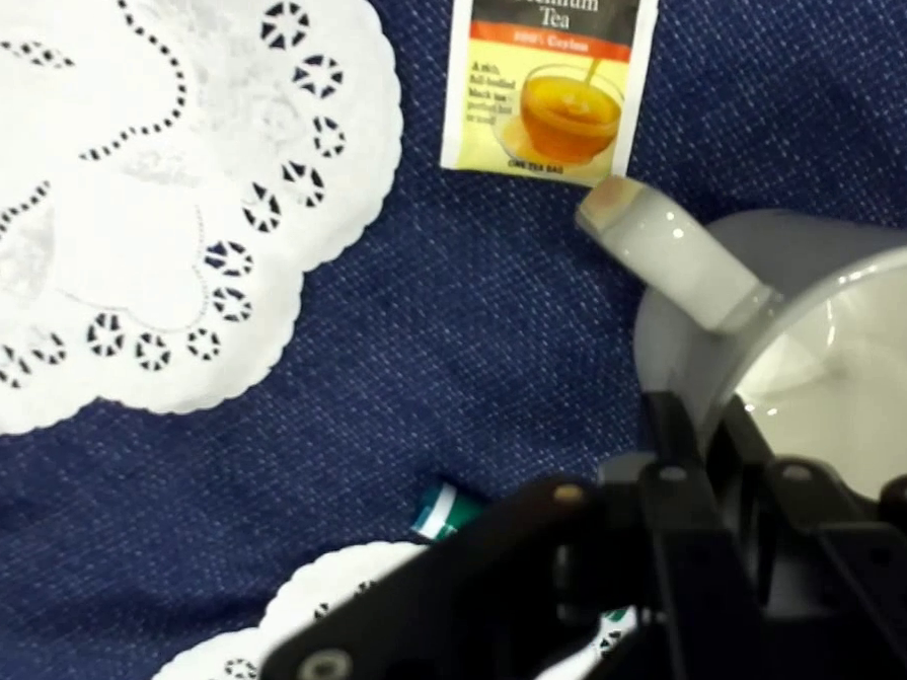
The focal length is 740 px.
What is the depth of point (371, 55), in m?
0.214
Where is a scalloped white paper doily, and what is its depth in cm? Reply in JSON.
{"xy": [149, 134], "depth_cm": 22.1}
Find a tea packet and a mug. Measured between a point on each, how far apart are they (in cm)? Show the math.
Tea packet: pixel (550, 51), depth: about 21.8 cm
Mug: pixel (901, 345), depth: about 20.6 cm
Difference in the image plane: about 13.0 cm
Depth difference = 21.8 - 20.6 = 1.2 cm
Total distance = sqrt(difference in the image plane^2 + depth difference^2) = sqrt(13.0^2 + 1.2^2) = 13.1 cm
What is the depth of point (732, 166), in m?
0.233
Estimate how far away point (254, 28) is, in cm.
21.1
